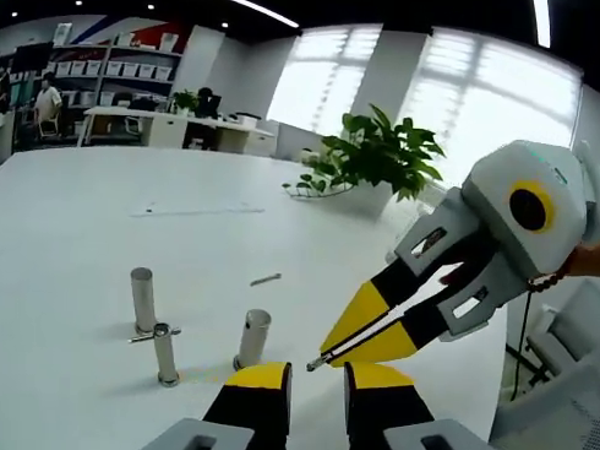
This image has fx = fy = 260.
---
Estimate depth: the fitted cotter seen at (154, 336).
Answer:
approximately 140 mm
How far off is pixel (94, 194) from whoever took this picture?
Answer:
approximately 398 mm
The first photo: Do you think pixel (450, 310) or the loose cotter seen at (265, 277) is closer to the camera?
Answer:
pixel (450, 310)
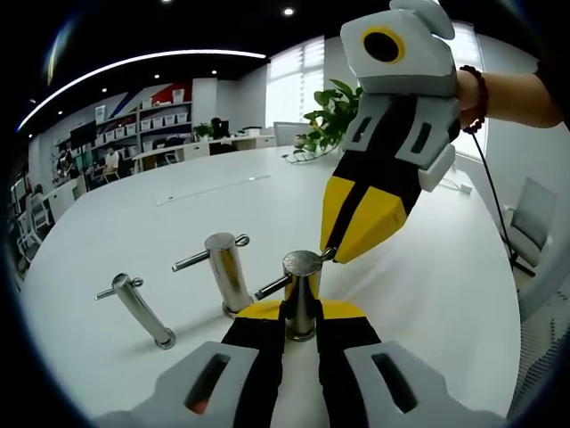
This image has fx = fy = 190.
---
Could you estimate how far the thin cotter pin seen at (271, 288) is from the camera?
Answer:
approximately 82 mm
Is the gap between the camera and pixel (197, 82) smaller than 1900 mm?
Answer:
no
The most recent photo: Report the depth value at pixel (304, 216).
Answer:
approximately 283 mm
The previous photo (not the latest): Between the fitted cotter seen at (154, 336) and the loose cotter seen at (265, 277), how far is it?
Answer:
approximately 215 mm
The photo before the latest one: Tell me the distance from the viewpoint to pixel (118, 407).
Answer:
approximately 121 mm
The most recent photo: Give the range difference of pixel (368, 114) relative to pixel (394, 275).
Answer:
approximately -51 mm
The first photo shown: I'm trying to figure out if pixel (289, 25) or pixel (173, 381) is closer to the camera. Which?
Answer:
pixel (173, 381)
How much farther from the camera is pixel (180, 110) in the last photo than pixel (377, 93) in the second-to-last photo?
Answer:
1037 mm
